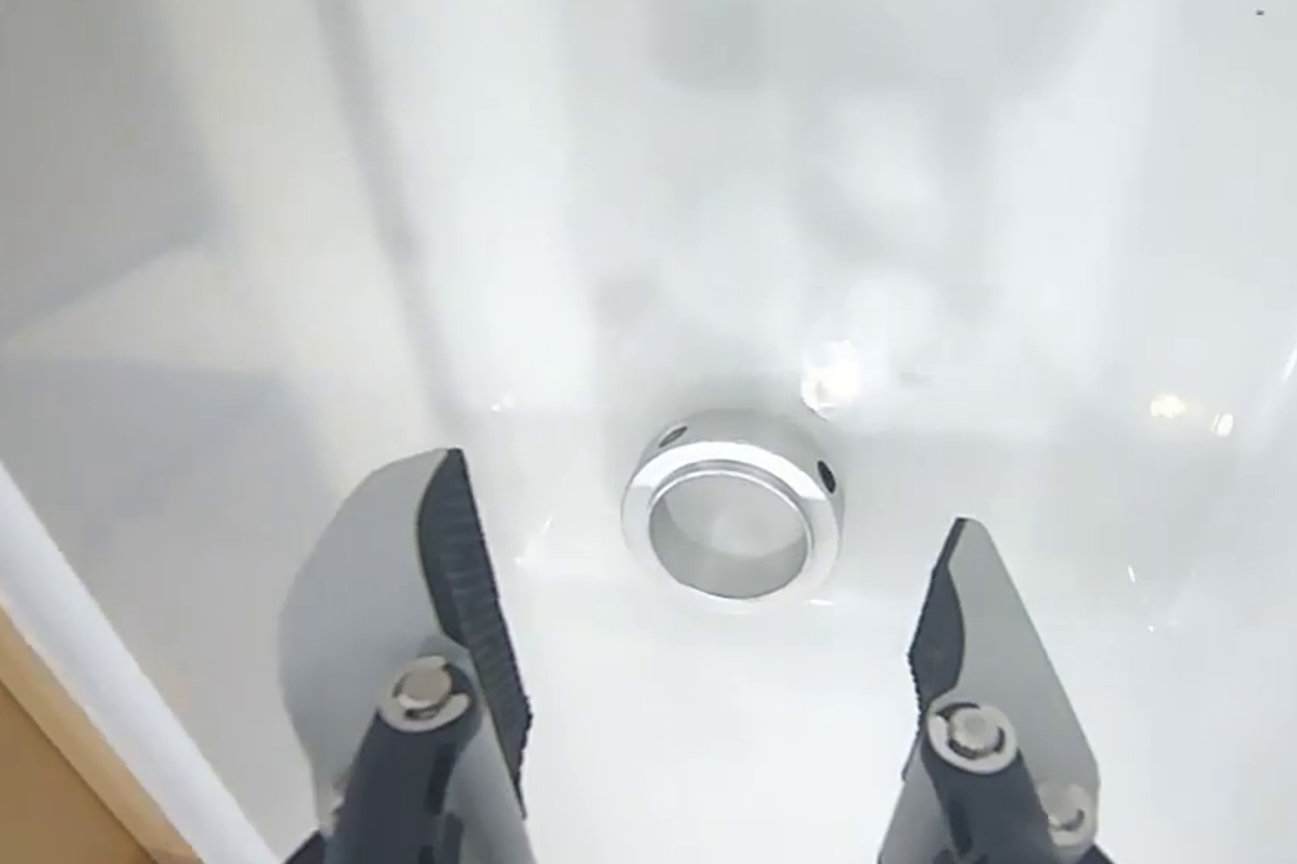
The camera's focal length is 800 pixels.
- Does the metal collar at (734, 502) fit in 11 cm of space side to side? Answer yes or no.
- yes
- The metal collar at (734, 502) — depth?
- That's 7.0 in.
